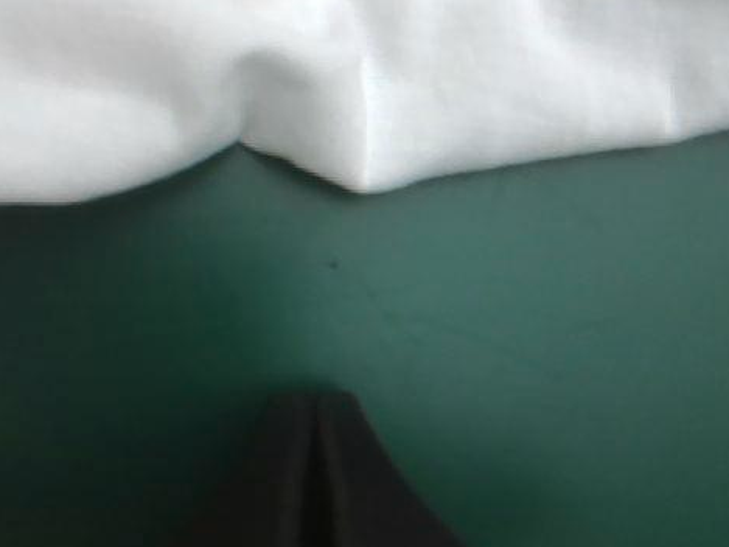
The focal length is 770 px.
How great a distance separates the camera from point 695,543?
13.6 cm

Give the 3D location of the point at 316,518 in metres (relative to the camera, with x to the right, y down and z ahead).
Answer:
(-0.006, 0.032, 0.102)

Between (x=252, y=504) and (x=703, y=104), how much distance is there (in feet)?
0.33

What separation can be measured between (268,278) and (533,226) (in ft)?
0.15

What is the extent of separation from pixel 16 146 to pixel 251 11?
0.04 metres

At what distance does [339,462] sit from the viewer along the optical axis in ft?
0.31

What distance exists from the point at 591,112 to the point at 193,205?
0.07 metres

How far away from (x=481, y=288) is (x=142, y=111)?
61 millimetres

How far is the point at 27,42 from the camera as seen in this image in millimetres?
109

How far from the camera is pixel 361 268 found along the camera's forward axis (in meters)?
0.12

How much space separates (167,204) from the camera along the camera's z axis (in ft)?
0.39

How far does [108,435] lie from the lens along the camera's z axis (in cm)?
11.8

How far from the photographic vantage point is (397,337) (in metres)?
0.13

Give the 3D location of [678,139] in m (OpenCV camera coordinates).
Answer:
(0.053, -0.023, 0.134)

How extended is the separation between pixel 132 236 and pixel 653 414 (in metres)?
0.09

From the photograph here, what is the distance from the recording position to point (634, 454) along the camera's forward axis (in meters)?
0.13

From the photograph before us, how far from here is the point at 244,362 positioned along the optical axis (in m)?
0.12

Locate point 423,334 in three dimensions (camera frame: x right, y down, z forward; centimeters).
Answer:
(1.0, 1.0, 12.7)
